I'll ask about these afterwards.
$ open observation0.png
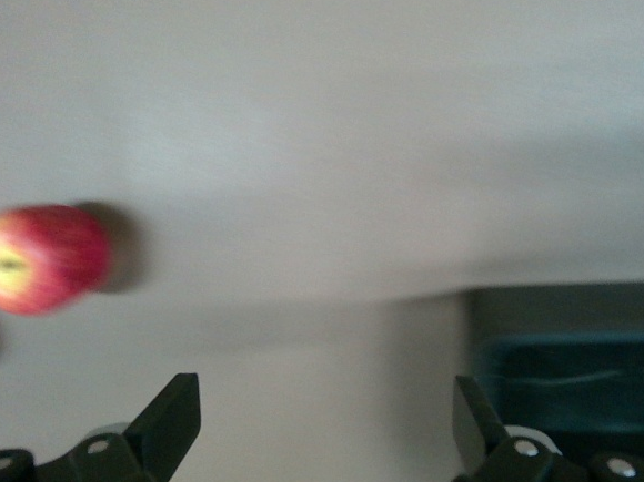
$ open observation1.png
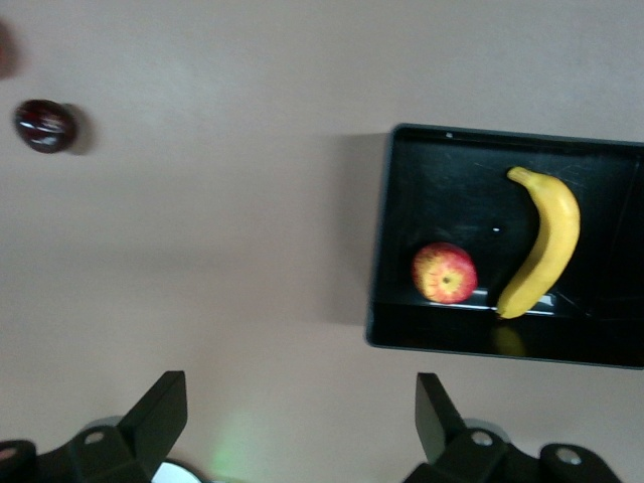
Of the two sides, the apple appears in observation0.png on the left.
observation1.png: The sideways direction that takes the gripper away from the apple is left.
